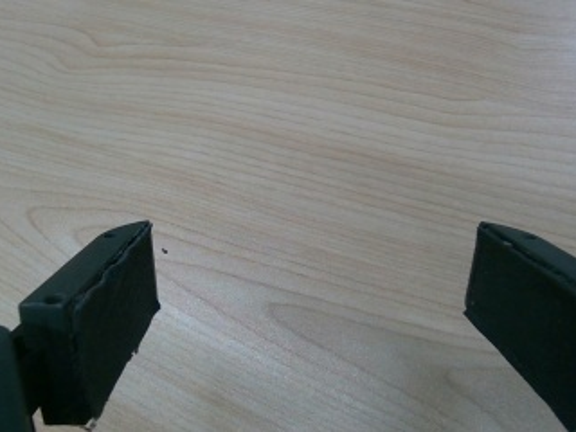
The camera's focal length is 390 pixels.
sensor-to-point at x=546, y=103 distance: 18 cm
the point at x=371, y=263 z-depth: 14 cm
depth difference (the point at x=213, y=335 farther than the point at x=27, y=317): 7 cm
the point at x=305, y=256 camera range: 14 cm
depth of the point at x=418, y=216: 15 cm
